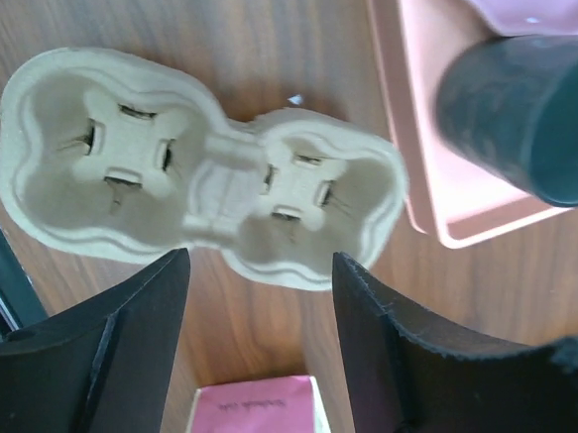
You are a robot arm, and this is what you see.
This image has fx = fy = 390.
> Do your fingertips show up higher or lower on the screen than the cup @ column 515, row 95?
lower
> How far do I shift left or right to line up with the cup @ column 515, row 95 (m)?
right by 0.132
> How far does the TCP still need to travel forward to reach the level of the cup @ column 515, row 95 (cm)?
9.2
